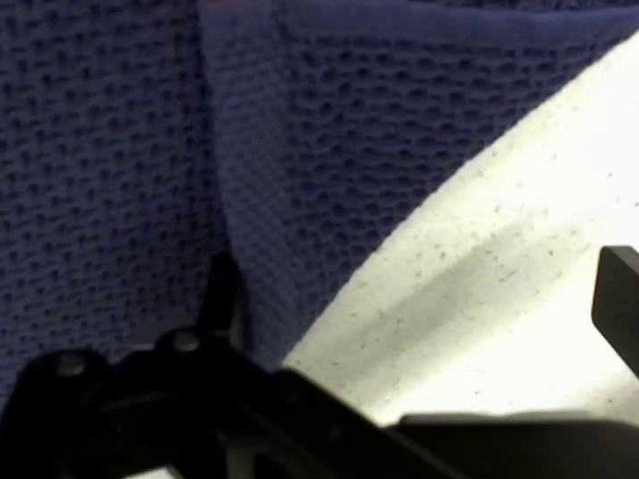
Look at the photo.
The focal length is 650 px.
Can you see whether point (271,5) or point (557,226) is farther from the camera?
Point (557,226), by depth.
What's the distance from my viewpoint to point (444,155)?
That's 137 millimetres.
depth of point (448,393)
Point (448,393) sits about 233 millimetres away.
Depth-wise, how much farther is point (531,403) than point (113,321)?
93 millimetres.
